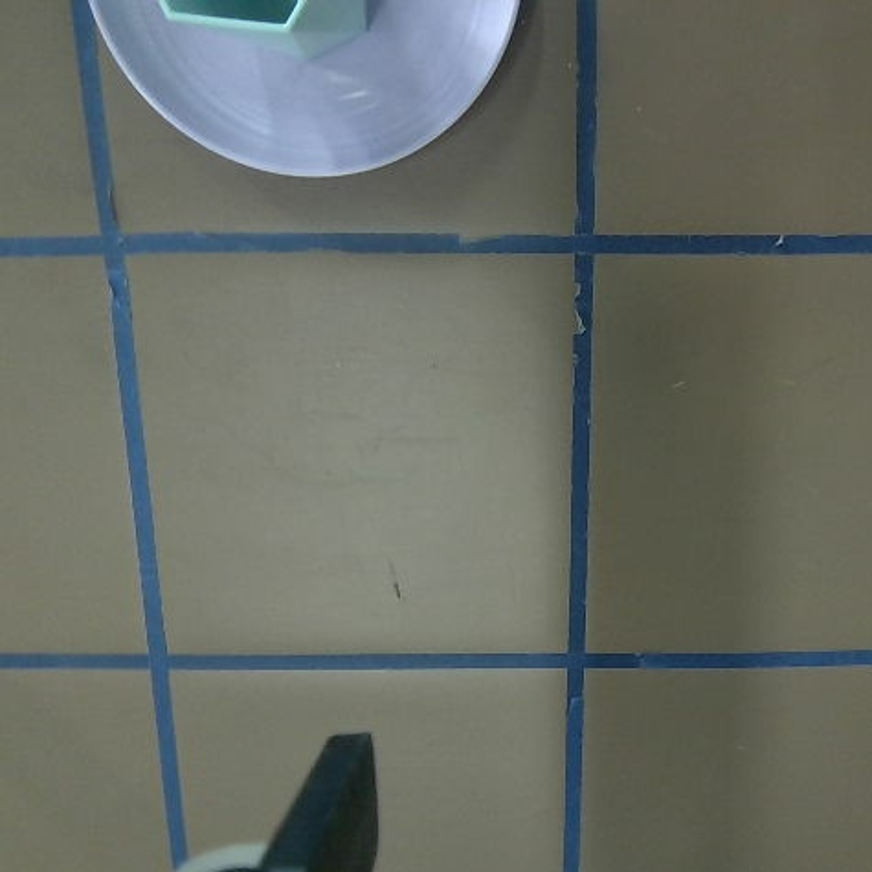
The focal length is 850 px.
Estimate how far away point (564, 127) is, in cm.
42.7
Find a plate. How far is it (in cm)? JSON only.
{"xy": [318, 112], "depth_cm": 41.5}
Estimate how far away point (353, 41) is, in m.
0.410
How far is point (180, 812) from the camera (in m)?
0.522
